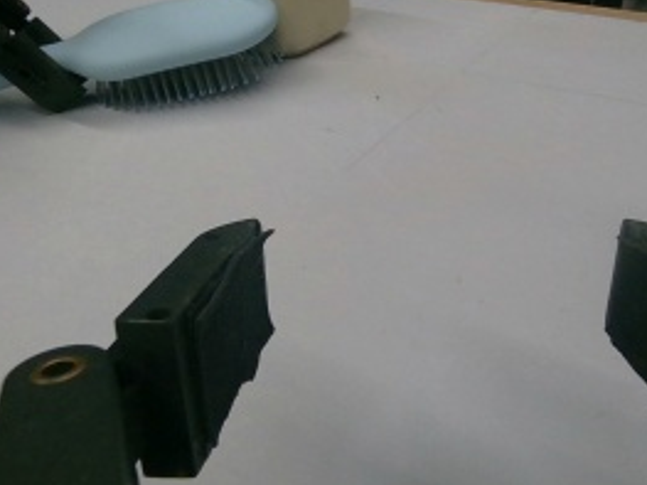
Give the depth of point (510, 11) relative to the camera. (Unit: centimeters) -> 41.3 cm
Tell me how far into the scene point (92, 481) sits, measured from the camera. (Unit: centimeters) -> 5.3 cm
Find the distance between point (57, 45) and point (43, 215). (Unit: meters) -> 0.126 m
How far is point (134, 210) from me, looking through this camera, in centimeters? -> 24.1 cm
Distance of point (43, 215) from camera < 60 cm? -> yes
